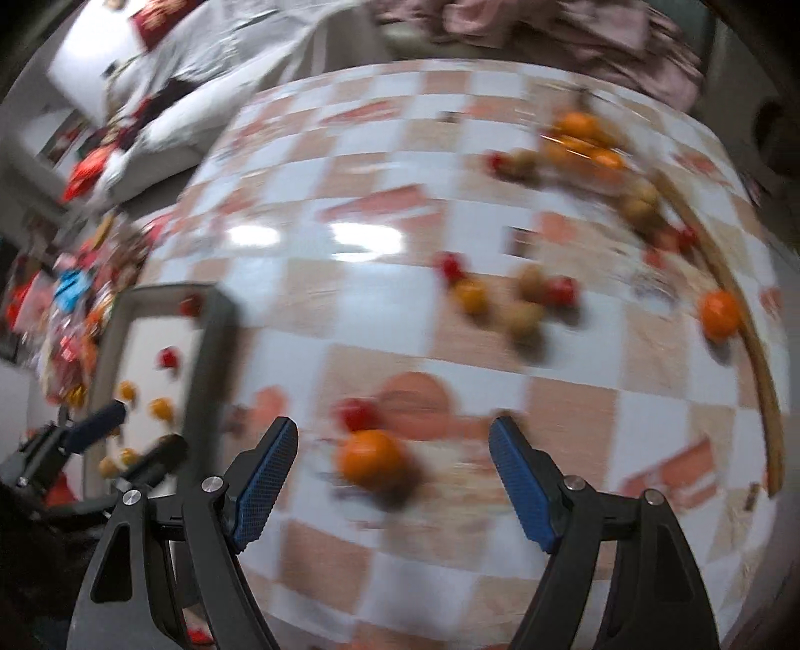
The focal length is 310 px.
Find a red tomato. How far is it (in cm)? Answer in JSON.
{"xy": [356, 414], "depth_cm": 17.3}
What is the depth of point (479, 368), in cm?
18.2
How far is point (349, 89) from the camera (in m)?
0.32
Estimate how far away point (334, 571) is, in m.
0.16
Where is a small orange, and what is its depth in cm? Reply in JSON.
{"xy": [579, 125], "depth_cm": 18.5}
